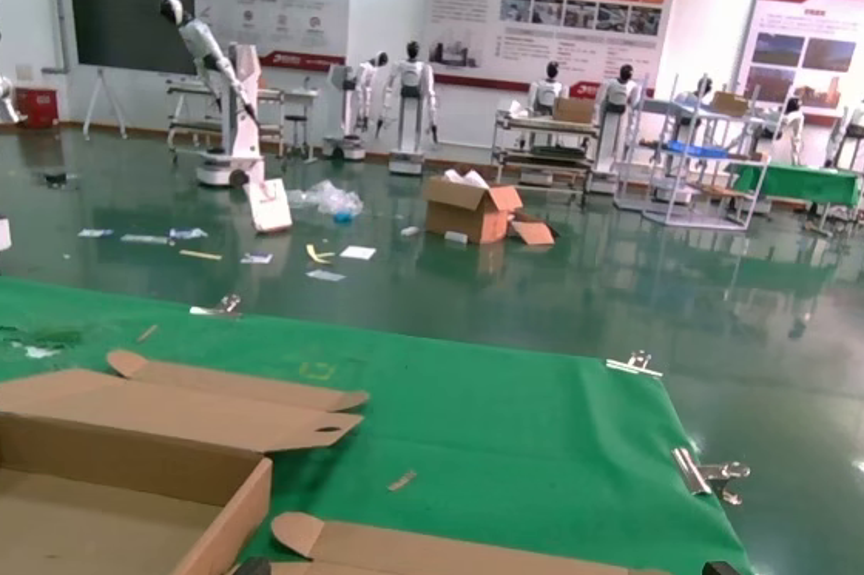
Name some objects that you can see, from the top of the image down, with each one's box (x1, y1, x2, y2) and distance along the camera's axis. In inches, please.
- white humanoid robot: [376, 42, 438, 176]; 242.2 in
- white humanoid robot: [322, 52, 389, 162]; 248.6 in
- white humanoid robot: [520, 62, 568, 187]; 236.6 in
- white humanoid robot: [594, 65, 640, 177]; 229.4 in
- white humanoid robot: [654, 76, 713, 205]; 226.2 in
- red box: [15, 88, 59, 128]; 265.0 in
- green covered table: [734, 163, 861, 207]; 224.5 in
- open brown cardboard box: [423, 177, 521, 244]; 181.8 in
- clear plastic bag: [287, 180, 364, 217]; 203.8 in

